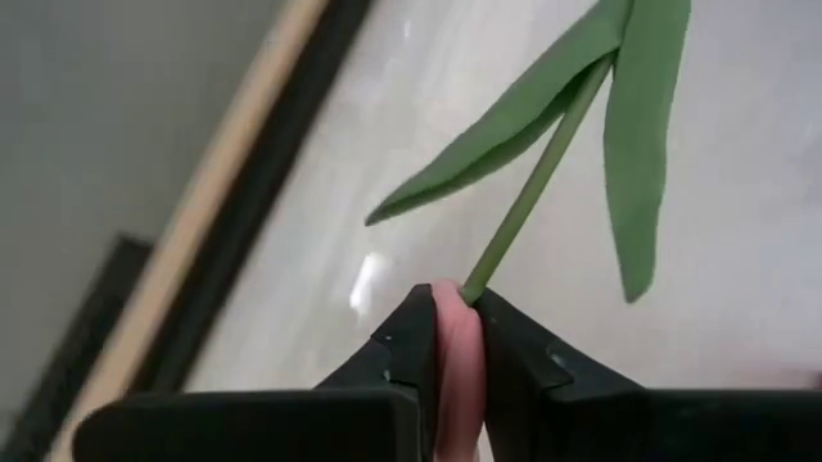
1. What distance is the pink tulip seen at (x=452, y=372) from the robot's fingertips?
approximately 2.7 cm
